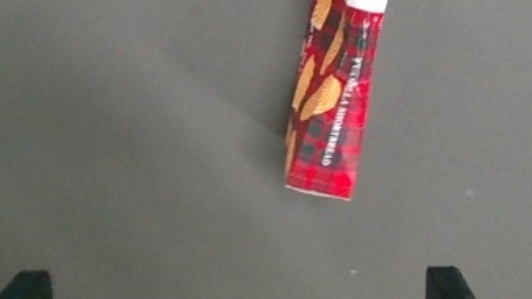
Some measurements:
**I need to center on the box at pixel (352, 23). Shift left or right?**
right

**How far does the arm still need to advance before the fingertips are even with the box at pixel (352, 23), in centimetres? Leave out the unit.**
21.3

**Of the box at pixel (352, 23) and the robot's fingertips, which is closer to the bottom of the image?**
the robot's fingertips

